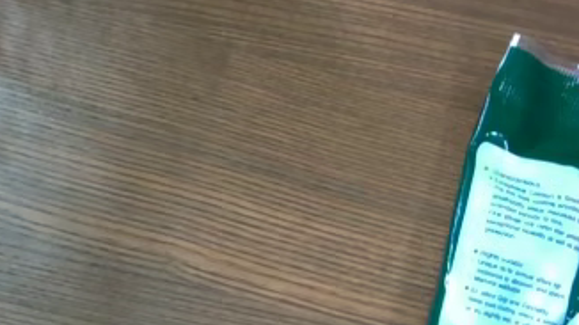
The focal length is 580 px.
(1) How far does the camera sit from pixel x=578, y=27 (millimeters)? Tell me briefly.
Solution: Pixel x=578, y=27 is at a depth of 274 millimeters.
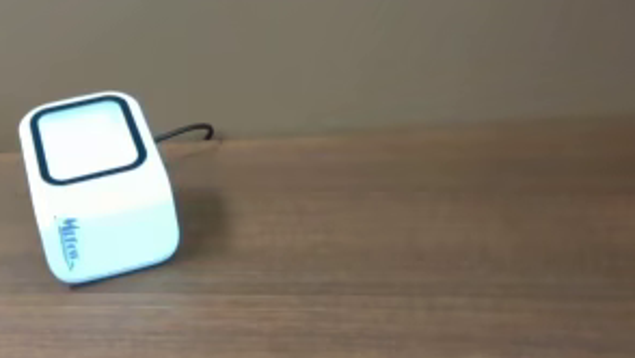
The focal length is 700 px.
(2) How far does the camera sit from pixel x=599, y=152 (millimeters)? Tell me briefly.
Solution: Pixel x=599, y=152 is at a depth of 580 millimeters.
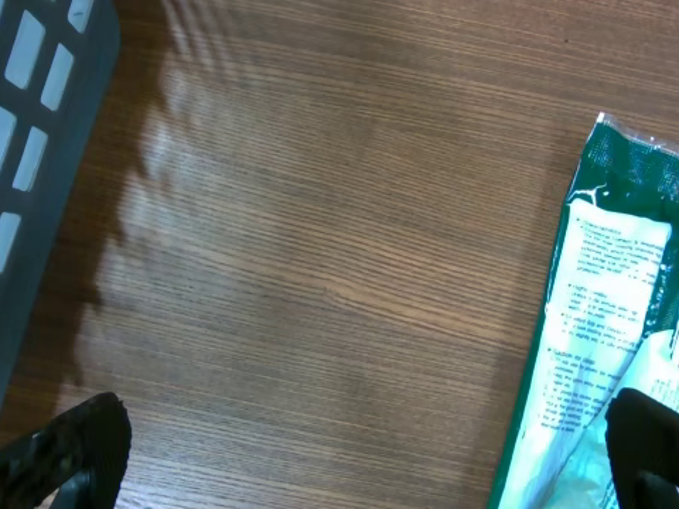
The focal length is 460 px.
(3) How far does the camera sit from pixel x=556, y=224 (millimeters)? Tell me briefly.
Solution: Pixel x=556, y=224 is at a depth of 238 millimeters.
